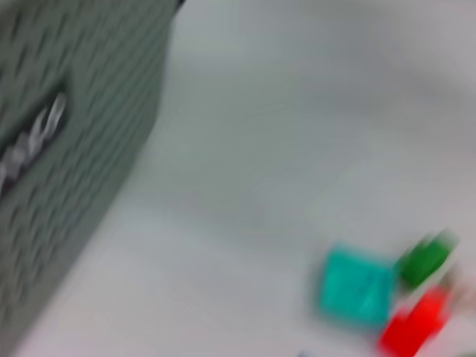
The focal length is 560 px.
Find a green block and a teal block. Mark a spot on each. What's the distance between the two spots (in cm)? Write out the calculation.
Green block: at (419, 262), depth ≈ 27.8 cm
Teal block: at (359, 287), depth ≈ 26.7 cm
Gap in the image plane ≈ 3.4 cm
Depth gap = 27.8 − 26.7 = 1.1 cm
Straight-line distance = √(gap in the image plane² + depth gap²) = √(3.4² + 1.1²) = 3.6 cm
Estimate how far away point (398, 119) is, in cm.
37.8
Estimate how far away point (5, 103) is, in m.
0.157
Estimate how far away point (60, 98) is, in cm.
18.7
